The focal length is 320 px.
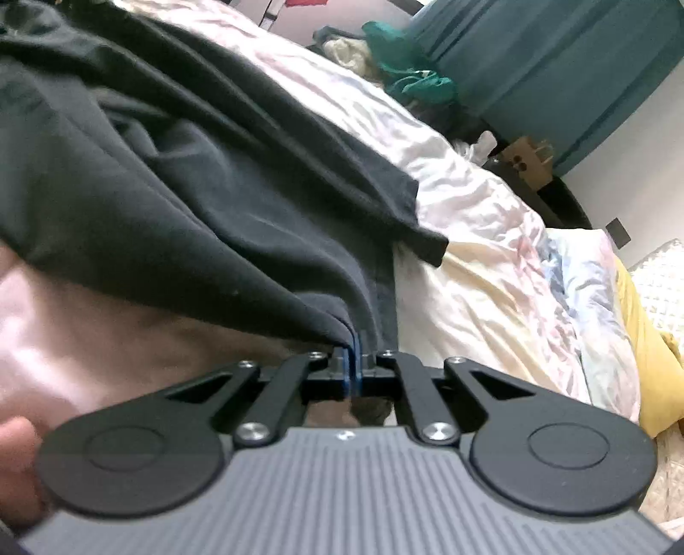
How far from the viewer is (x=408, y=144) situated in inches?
20.61

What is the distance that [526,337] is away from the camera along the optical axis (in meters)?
0.423

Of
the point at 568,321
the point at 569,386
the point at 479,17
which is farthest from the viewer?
the point at 479,17

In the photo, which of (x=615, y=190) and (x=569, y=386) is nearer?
(x=569, y=386)

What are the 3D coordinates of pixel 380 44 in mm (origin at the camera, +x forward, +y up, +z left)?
(1221, 1043, -153)

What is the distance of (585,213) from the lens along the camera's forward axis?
1302 mm

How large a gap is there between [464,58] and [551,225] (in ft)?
3.077

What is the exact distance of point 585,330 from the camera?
56.3cm

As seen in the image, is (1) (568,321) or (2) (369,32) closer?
(1) (568,321)

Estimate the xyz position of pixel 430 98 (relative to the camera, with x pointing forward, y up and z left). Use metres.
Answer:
(1.140, 0.687, -0.338)

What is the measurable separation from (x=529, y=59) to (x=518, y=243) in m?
1.285

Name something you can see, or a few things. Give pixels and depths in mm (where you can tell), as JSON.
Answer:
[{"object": "yellow pillow", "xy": [650, 363]}, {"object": "pale quilt", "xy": [492, 273], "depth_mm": 459}, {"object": "shorts", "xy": [214, 205]}]

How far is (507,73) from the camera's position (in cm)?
124.5

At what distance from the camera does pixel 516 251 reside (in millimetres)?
556

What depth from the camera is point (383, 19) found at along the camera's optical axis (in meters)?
1.260

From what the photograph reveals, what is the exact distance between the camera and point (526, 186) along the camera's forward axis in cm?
102.2

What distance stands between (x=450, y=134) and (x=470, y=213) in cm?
78.2

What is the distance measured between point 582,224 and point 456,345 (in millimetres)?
1420
